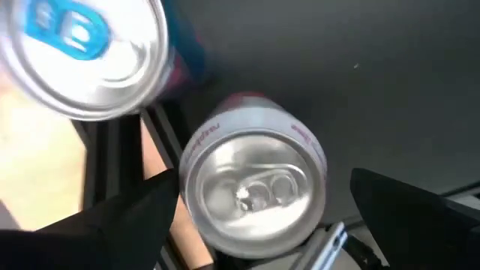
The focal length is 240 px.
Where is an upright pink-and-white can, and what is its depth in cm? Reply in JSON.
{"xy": [251, 190], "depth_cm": 9.2}
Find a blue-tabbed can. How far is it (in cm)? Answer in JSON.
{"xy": [82, 52], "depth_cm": 7.1}
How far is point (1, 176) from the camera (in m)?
0.23
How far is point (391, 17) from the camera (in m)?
0.19
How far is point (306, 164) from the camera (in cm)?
9.0
